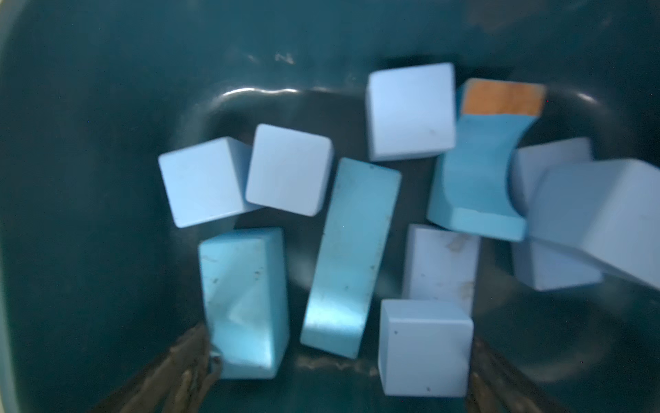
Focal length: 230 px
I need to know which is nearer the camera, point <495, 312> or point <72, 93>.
Point <72, 93>
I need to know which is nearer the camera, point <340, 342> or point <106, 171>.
Point <106, 171>
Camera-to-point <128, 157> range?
9.5 cm
